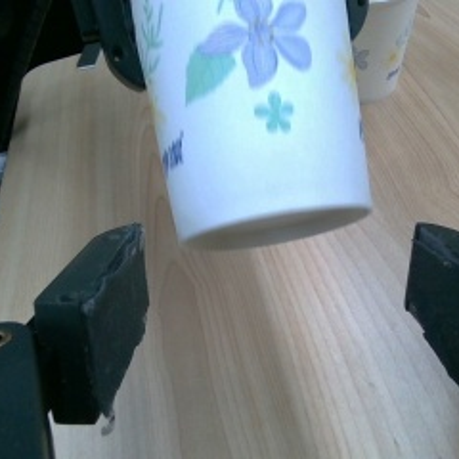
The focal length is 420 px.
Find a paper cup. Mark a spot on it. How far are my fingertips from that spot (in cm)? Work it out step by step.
Where the fingertips would meet: at (277, 253), depth: about 11.2 cm
Paper cup: at (245, 60), depth: about 9.5 cm
Forward = object depth - fingertip depth = 9.5 - 11.2 = -1.7 cm
Right of the fingertips: about -0.8 cm
Down from the fingertips: about -4.5 cm
Straight-line distance = sqrt(forward^2 + right^2 + down^2) = sqrt((-1.7)^2 + (-0.8)^2 + (-4.5)^2) = 4.9 cm
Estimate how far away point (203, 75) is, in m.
0.097
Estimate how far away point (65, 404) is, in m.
0.071
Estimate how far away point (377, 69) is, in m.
0.301
